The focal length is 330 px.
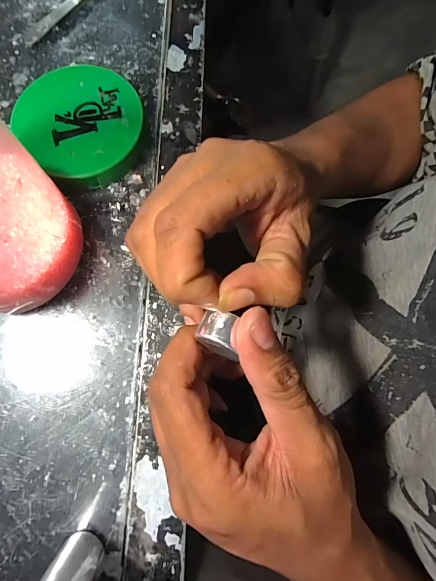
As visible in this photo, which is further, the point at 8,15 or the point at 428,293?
the point at 8,15

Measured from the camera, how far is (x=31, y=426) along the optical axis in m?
0.195

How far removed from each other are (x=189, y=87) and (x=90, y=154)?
0.102 metres

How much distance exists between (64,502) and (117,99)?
0.259 metres

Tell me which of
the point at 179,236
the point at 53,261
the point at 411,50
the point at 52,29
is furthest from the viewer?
the point at 411,50

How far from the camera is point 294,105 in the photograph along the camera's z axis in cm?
124.4

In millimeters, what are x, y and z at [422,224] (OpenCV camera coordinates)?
(120, -43, 214)

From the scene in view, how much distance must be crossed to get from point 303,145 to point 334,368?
16.2 cm

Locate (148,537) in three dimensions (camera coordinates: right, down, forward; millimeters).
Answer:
(-41, 133, 196)

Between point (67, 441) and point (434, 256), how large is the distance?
0.233m

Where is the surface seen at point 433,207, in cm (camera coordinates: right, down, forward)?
(12.6, -5.3, 21.3)

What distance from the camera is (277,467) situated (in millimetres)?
152

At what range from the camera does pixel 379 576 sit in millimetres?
187

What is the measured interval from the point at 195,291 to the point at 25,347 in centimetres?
14.1

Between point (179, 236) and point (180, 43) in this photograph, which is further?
point (180, 43)

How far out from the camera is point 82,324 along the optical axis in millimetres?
210

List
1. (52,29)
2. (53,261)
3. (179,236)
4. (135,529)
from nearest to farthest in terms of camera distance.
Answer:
(179,236) → (53,261) → (135,529) → (52,29)

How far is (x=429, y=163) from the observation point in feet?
0.941

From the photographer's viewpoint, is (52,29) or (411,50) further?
(411,50)

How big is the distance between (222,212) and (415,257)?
14.0 cm

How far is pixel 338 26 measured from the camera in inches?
46.30

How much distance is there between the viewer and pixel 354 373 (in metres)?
0.255

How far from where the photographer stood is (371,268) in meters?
0.251
